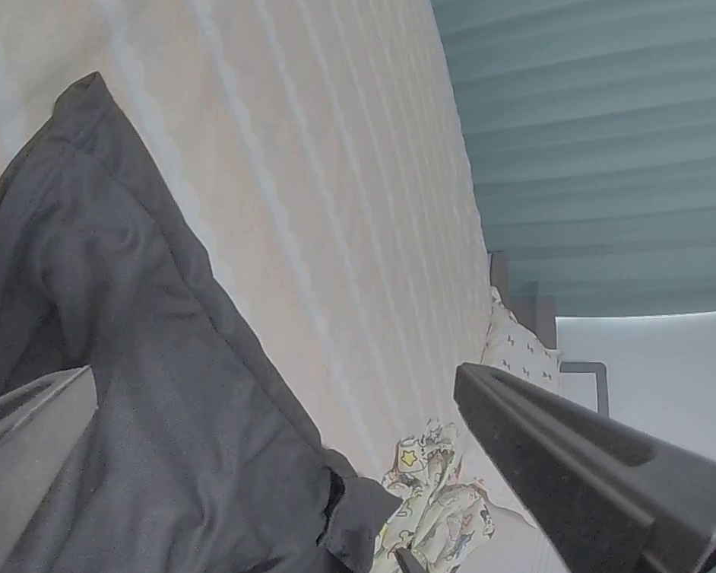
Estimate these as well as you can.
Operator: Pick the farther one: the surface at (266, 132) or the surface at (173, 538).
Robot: The surface at (266, 132)
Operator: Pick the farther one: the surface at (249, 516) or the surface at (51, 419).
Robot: The surface at (249, 516)
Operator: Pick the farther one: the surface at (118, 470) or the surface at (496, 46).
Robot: The surface at (496, 46)
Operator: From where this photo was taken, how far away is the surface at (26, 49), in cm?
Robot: Approx. 11.2 cm
